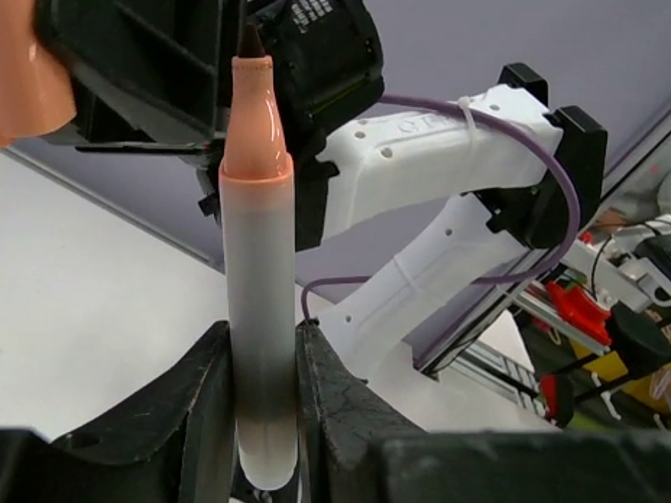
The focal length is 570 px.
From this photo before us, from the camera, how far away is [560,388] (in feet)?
3.310

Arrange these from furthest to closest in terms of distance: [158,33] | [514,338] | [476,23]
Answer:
[514,338], [476,23], [158,33]

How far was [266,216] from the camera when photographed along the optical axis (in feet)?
0.340

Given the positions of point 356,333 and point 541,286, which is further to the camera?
point 541,286

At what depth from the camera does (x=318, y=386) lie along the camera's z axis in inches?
3.83

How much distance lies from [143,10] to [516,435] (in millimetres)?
180

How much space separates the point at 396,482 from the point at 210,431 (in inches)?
1.95

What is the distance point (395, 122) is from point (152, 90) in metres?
0.230

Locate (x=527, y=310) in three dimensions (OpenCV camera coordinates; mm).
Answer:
(464, 144, 1415)

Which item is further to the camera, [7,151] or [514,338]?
[514,338]

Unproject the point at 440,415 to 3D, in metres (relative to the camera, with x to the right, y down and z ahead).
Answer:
(0.152, 0.240, 0.833)

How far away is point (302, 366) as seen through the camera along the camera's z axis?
0.359 ft

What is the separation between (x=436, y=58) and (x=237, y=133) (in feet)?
2.098

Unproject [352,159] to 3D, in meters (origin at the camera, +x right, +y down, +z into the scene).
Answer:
(0.009, -0.056, 0.349)

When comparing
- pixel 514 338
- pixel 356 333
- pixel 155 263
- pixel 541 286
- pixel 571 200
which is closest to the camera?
pixel 571 200

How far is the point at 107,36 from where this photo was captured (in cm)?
15.0

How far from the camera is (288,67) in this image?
0.277 metres

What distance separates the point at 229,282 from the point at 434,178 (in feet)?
0.971

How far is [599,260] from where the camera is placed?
0.825 m

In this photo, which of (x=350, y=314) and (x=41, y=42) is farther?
(x=350, y=314)

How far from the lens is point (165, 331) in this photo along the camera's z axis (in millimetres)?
636

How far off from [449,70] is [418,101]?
0.331 meters

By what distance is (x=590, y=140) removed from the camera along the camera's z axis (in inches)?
15.72
